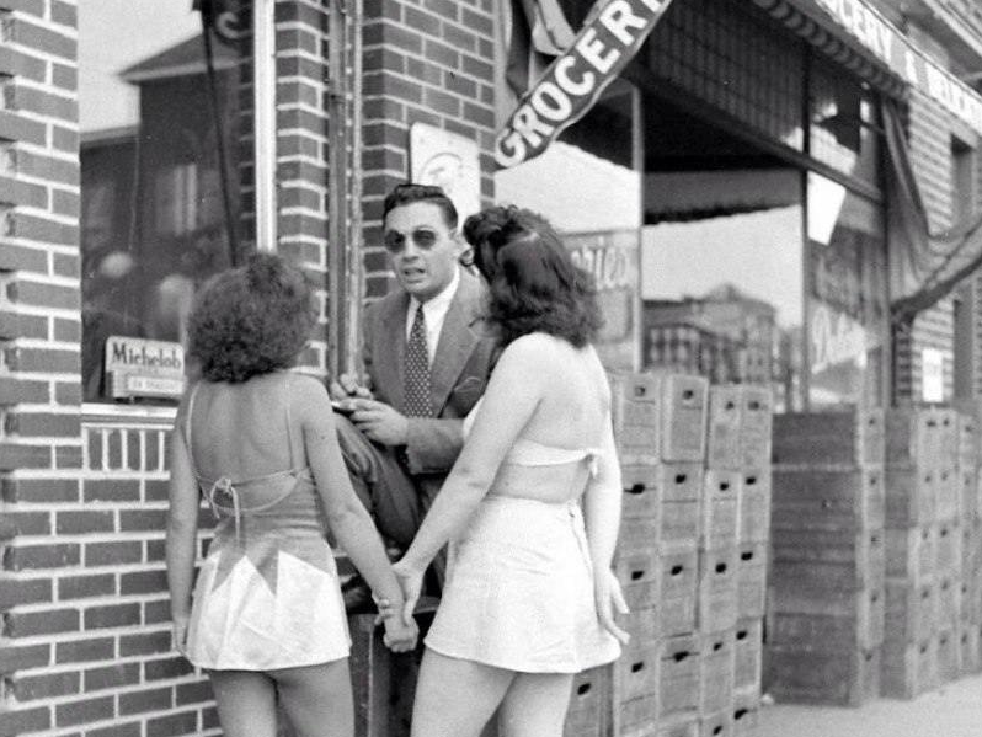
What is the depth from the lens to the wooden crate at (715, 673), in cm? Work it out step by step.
Edges: (718, 633), (716, 712)
True size across the line of sight: about 33.1 cm
Apparent size = sqrt((718 - 716)^2 + (712 - 633)^2) = 79 px
Focal length: about 1690 px
Distance = focal length * true size / apparent size = 1690 * 33.1 / 79 = 708.1 cm
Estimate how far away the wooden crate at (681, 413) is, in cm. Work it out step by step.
Edges: (682, 374), (682, 464)
True size across the line of sight: about 35.4 cm
Apparent size = 464 - 374 = 90 px
Distance = focal length * true size / apparent size = 1690 * 35.4 / 90 = 664.7 cm
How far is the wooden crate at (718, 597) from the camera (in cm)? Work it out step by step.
Edges: (712, 550), (712, 634)
True size across the line of sight: about 34.8 cm
Apparent size = 634 - 550 = 84 px
Distance = focal length * true size / apparent size = 1690 * 34.8 / 84 = 700.1 cm
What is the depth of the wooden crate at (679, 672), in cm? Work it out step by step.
Edges: (679, 637), (679, 715)
True size across the line of sight: about 30.9 cm
Apparent size = 715 - 637 = 78 px
Distance = focal length * true size / apparent size = 1690 * 30.9 / 78 = 669.5 cm
